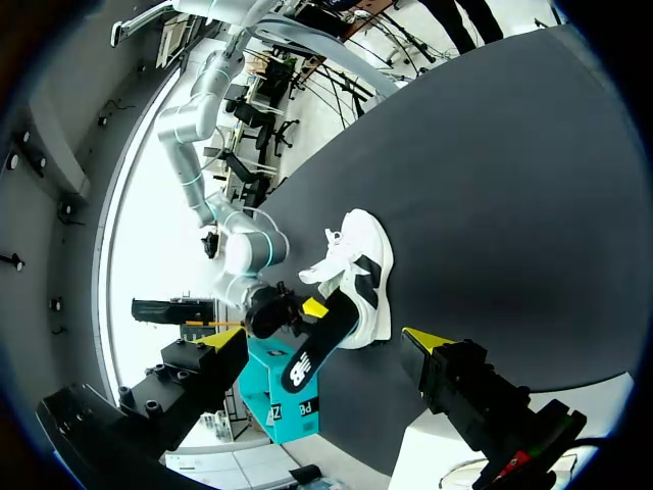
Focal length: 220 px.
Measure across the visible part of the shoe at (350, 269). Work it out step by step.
True span ~ 25.8 cm
Opposite edges: (328, 229), (389, 338)
Span in the image = sqrt((389 - 328)**2 + (338 - 229)**2) = 125 px
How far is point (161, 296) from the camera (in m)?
2.454
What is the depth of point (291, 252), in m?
0.786
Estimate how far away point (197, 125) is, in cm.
43.1
